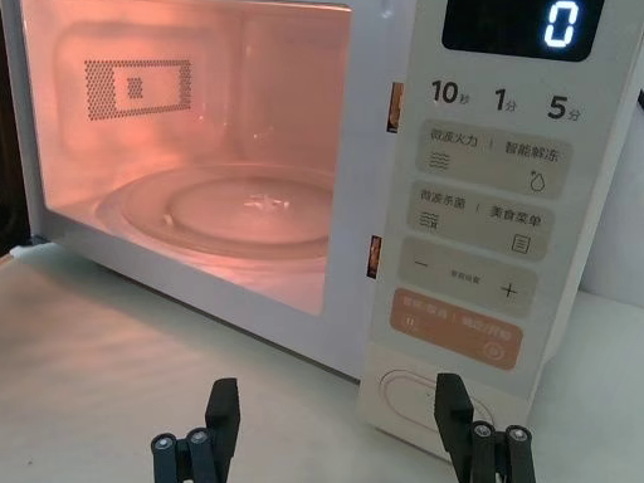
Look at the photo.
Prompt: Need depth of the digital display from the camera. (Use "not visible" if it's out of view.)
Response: 17.9 cm

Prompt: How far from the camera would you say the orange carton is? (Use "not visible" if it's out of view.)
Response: not visible

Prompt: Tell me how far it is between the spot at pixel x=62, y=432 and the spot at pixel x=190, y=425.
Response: 6.8 cm

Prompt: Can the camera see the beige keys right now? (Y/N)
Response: Y

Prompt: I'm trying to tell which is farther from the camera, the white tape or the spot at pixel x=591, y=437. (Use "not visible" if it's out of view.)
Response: not visible

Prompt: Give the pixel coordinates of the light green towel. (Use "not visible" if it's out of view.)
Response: not visible

